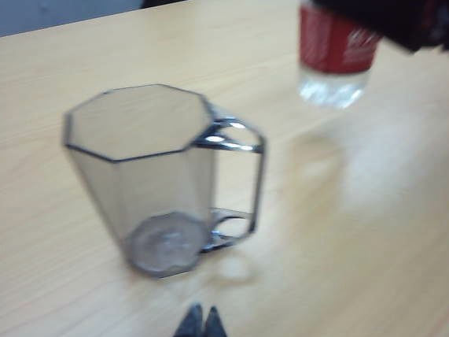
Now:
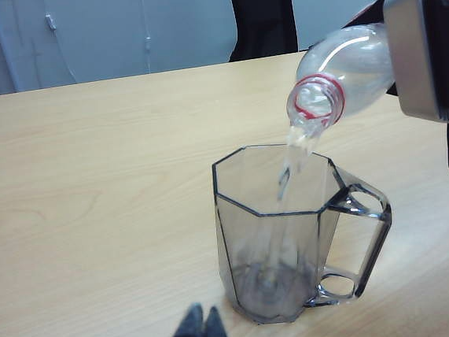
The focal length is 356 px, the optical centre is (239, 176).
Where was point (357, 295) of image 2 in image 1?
[252, 232]
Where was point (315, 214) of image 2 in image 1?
[180, 153]
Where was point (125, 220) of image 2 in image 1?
[5, 194]
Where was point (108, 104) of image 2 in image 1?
out of view
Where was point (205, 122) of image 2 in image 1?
[100, 78]
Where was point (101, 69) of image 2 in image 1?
out of view
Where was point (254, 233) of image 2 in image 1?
[120, 184]
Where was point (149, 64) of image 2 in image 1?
[48, 24]
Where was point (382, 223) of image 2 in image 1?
[259, 155]
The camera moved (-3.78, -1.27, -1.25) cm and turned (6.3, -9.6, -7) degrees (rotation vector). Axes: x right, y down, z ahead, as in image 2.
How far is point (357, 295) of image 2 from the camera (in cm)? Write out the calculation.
Match in image 1: (252, 232)
Lens distortion: small
With the camera's turn undone = (252, 232) rotated by (-6.3, 9.6, 7) degrees = (304, 279)
Shift in x = 304 − 357 = -53 px
Pixels from centre = 304 − 239 = 65 px
Depth = (focal length × move right − pixels from centre × move ahead) ÷ shift = (356 × (-3.78) − 65 × (-1.25)) ÷ (-53) = (-1345.68 − (-81.25)) ÷ (-53) = -1264.43 ÷ (-53) = 23.9 cm
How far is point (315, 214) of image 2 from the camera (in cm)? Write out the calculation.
Match in image 1: (180, 153)
Lens distortion: small
With the camera's turn undone = (180, 153) rotated by (-6.3, 9.6, 7) degrees = (241, 189)
Shift in x = 241 − 315 = -74 px
Pixels from centre = 241 − 239 = 2 px
Depth = (focal length × move right − pixels from centre × move ahead) ÷ shift = (356 × (-3.78) − 2 × (-1.25)) ÷ (-74) = (-1345.68 − (-2.5)) ÷ (-74) = -1343.18 ÷ (-74) = 18.2 cm
